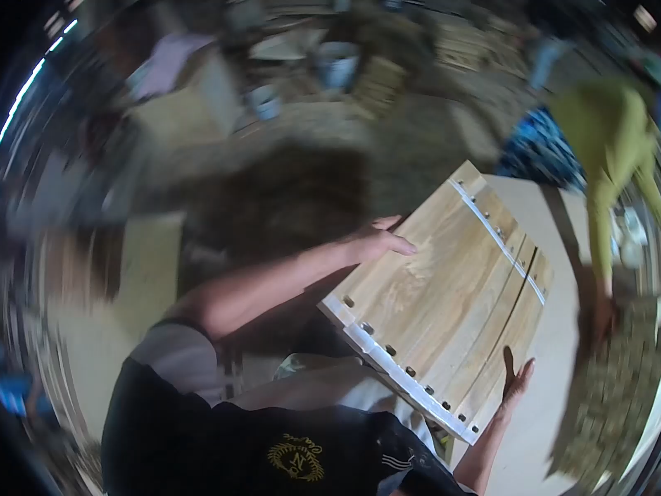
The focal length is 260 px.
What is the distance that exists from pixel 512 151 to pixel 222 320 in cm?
92.1

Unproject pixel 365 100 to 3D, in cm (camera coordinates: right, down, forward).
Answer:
(21.1, -99.4, 150.2)

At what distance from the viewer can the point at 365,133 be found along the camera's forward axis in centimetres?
148.9

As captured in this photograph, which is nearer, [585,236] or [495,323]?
[495,323]

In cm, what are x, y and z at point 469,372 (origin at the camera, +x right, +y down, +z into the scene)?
(21.5, 19.8, 32.4)

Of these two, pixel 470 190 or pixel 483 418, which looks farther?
pixel 470 190

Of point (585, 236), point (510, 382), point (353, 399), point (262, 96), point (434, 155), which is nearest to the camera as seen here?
point (353, 399)

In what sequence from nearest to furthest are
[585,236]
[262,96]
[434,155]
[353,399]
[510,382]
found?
[353,399] < [510,382] < [585,236] < [434,155] < [262,96]

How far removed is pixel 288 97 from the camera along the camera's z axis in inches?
59.65

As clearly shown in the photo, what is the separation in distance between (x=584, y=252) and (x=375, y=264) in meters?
0.666

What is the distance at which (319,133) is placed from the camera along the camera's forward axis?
148.6 cm

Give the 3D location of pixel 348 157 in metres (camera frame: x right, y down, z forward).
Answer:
(0.098, -0.540, 1.457)

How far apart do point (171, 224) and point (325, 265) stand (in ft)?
1.568

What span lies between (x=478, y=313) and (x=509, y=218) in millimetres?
253

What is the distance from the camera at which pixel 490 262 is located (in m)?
0.403

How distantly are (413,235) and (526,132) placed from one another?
0.616 meters

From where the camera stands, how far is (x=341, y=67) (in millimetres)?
1425

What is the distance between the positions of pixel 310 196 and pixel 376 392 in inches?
49.28

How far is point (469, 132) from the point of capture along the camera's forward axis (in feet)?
4.520

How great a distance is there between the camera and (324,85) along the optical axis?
147.9cm

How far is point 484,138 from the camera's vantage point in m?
1.384

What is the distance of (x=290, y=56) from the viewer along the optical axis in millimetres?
1474
